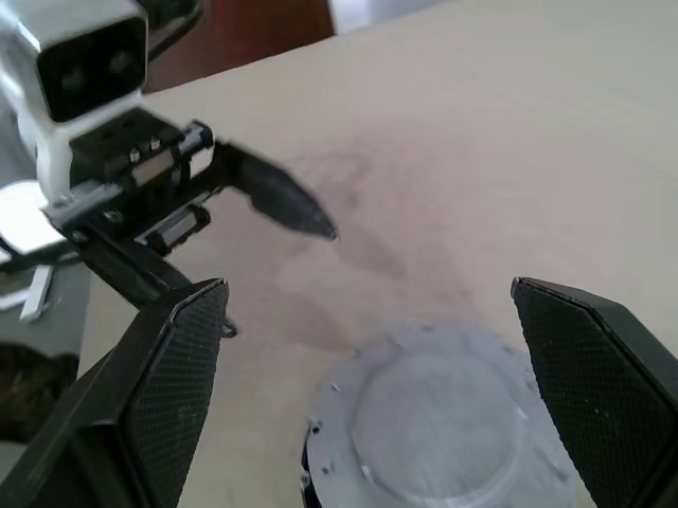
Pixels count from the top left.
Checking pixel <150, 146> against pixel <610, 434>, the farther from the camera turns out to be pixel <150, 146>.
Pixel <326, 234> appears at a camera distance of 0.186 m.
Looking at pixel <33, 83> and pixel <117, 221>, the one further back is pixel <117, 221>.
As far as I can tell, pixel <389, 452> is 0.154 m from the camera.
As far as I can tell, pixel <119, 119> is 0.176 m from the camera.
